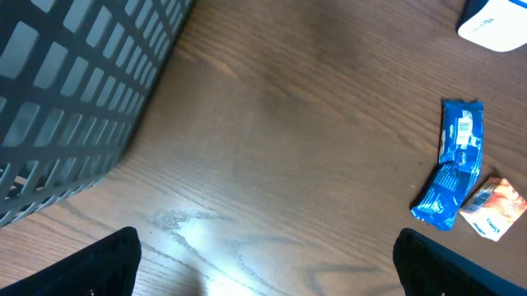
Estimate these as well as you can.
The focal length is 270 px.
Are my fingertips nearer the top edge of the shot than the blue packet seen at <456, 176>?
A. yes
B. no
B.
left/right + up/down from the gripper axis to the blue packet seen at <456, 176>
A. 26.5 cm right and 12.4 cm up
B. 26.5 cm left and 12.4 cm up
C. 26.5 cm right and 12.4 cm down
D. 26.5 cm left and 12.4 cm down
C.
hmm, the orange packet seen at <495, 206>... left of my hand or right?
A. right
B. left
A.
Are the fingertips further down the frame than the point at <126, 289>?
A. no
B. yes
A.
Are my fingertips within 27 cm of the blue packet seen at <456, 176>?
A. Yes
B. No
B.
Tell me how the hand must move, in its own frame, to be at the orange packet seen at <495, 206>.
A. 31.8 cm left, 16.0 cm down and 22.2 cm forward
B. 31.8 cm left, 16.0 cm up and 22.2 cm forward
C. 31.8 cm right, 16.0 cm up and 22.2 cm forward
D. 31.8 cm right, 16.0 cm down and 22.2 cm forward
D.
